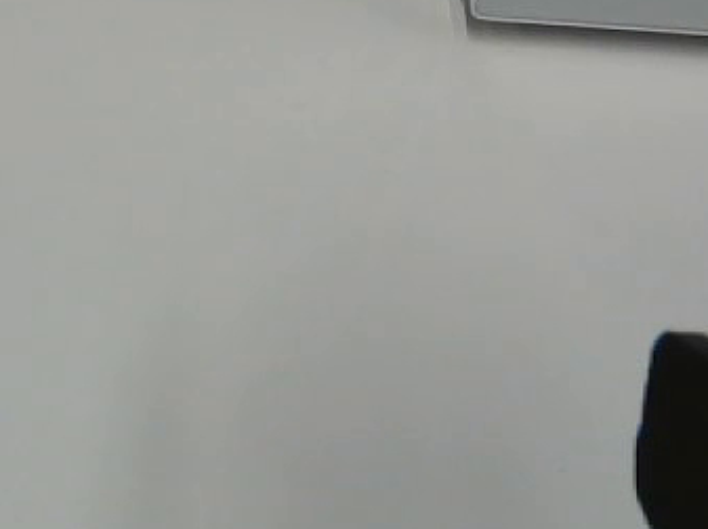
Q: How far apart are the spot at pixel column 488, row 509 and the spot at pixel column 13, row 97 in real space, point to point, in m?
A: 0.281 m
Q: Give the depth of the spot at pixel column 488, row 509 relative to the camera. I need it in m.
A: 0.390 m
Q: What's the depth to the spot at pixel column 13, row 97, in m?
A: 0.480 m
